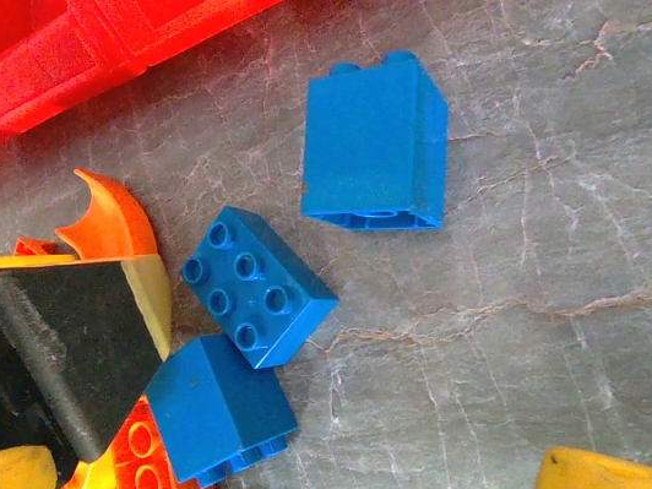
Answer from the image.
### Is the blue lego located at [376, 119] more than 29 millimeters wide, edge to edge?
Yes.

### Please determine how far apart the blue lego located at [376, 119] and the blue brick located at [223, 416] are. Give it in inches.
My estimate is 3.8 inches.

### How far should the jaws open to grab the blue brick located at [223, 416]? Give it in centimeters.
My estimate is 4.2 centimeters.

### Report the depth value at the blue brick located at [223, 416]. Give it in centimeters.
Around 14.7 centimeters.

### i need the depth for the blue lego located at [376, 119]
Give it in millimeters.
It's roughly 123 millimeters from the lens.

